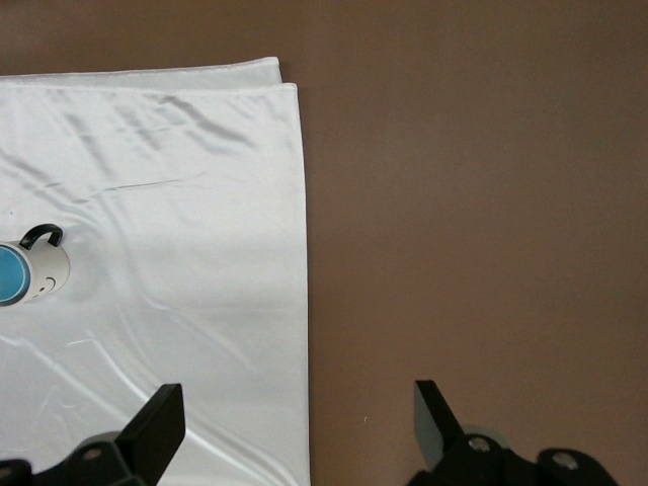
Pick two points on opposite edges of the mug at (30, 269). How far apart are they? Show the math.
True size ≈ 9.1 cm
Edge pixels: (23, 236), (37, 297)
Apparent size = sqrt((37 - 23)^2 + (297 - 236)^2) = 63 px
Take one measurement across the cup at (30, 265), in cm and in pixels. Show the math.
True size ≈ 9.1 cm
Edge pixels: (23, 236), (38, 297)
Apparent size = sqrt((38 - 23)^2 + (297 - 236)^2) = 63 px
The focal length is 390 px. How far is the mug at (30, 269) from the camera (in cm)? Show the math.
Distance from the camera = focal length * true size / apparent size = 390 * 9.1 / 63 = 56.3 cm
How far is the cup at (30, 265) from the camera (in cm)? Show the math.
Distance from the camera = focal length * true size / apparent size = 390 * 9.1 / 63 = 56.3 cm
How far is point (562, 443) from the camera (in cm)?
63.9
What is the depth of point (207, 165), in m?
0.59
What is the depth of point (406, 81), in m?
0.58
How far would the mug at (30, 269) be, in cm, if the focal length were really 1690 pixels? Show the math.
Distance from the camera = focal length * true size / apparent size = 1690 * 9.1 / 63 = 244.1 cm
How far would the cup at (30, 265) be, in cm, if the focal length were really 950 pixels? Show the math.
Distance from the camera = focal length * true size / apparent size = 950 * 9.1 / 63 = 137.2 cm
